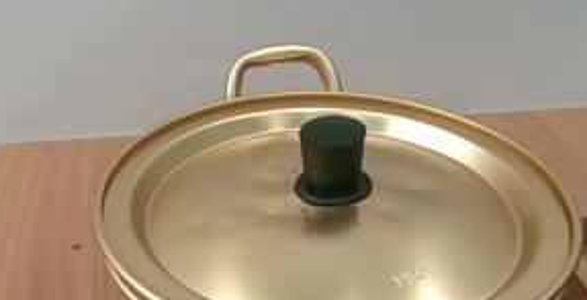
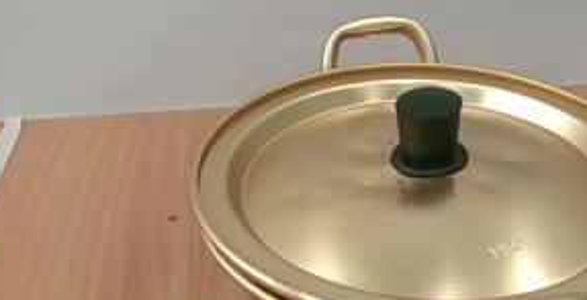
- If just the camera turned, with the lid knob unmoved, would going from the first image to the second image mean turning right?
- no
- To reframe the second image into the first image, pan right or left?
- right
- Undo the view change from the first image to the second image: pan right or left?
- right
